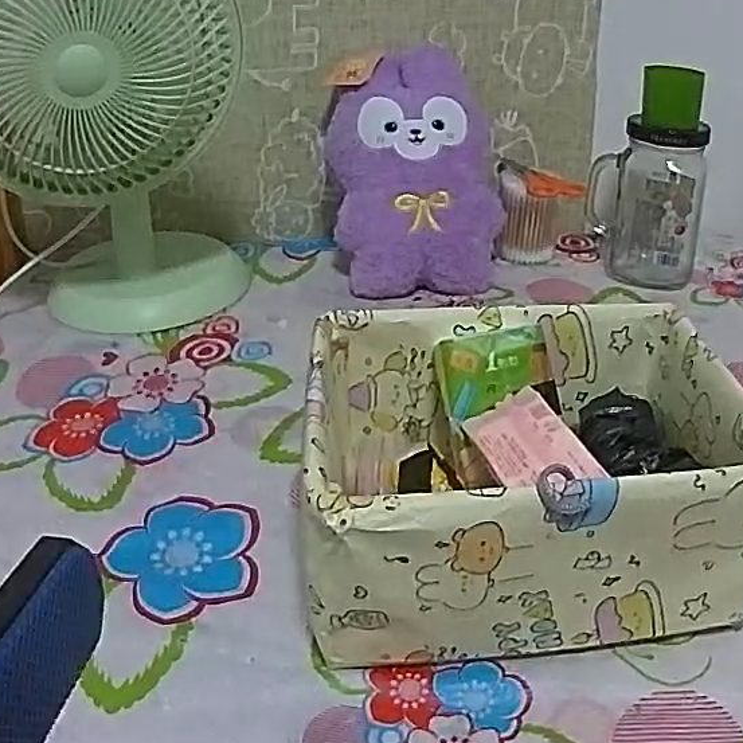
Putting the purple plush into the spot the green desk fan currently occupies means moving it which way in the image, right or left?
left
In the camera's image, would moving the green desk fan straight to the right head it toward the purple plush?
yes
